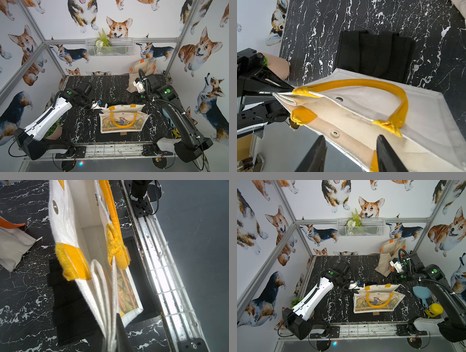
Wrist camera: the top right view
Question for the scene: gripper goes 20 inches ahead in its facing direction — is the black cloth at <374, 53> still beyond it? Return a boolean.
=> False
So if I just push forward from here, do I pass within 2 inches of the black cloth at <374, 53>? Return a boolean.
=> False
